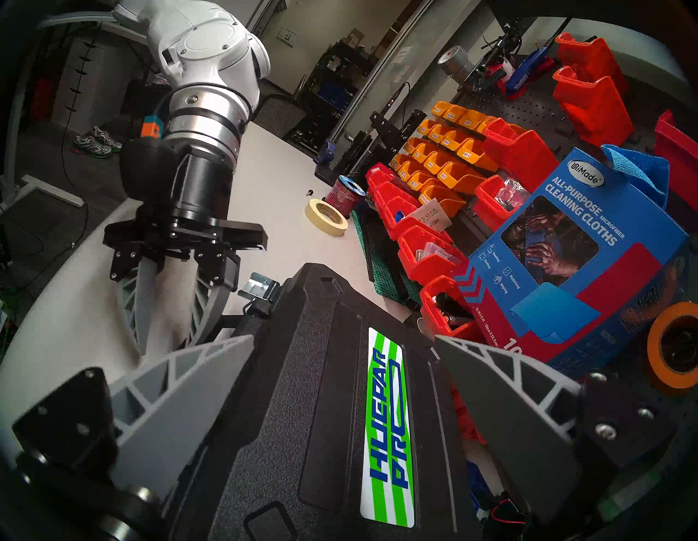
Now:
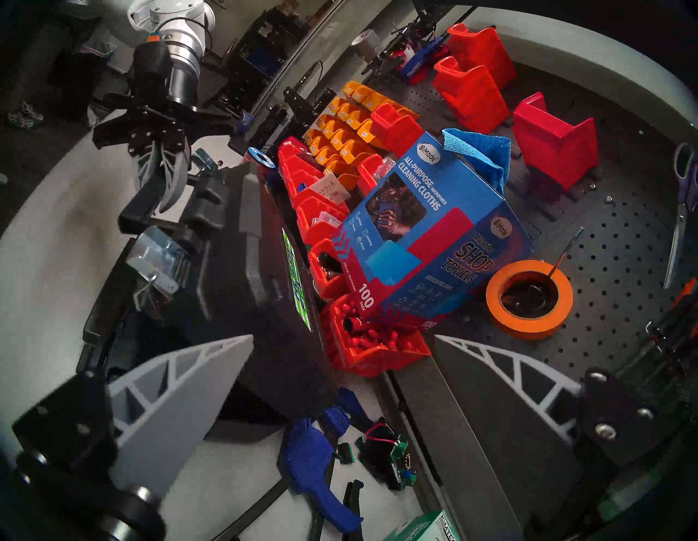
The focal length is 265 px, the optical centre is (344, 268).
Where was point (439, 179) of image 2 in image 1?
[608, 206]
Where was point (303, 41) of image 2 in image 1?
[375, 69]
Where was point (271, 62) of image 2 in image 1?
[341, 95]
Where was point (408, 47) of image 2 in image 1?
[505, 60]
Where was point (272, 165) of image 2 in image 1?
[363, 193]
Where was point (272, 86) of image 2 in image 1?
[346, 118]
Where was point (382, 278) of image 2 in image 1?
[540, 333]
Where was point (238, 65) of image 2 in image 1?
[311, 99]
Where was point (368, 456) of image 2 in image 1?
[491, 536]
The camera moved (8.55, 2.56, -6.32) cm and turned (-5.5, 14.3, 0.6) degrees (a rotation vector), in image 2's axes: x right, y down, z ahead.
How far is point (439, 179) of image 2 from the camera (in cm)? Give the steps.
In image 1: (608, 206)
Lens distortion: too large to triangulate
Depth ~ 34.0 cm
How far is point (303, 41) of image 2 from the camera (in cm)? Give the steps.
In image 1: (375, 69)
Lens distortion: too large to triangulate
Depth ~ 195.1 cm
